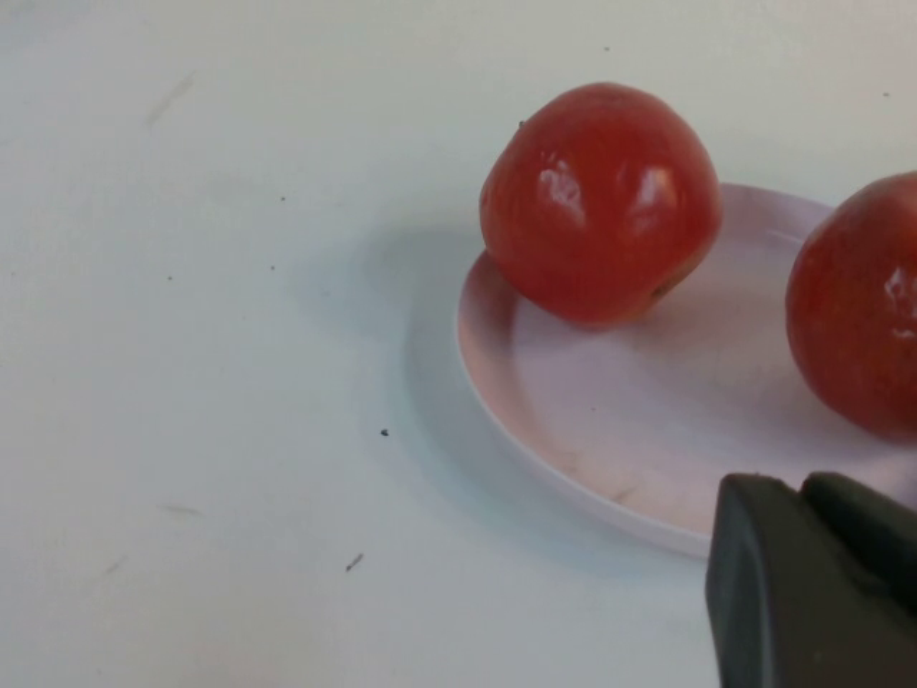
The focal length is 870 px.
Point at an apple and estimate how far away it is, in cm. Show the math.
Pixel: (601, 201)
Opposite edges: (515, 288), (682, 120)
Apparent size = √((682 − 515)² + (288 − 120)²) = 237 px
Real size ≈ 7.7 cm
Depth = focal length × real size / apparent size = 870 × 7.7 / 237 = 28.3 cm
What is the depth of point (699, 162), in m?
0.285
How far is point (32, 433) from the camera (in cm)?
29.2
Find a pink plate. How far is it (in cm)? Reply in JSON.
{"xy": [616, 432], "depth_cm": 28.7}
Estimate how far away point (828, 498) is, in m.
0.103
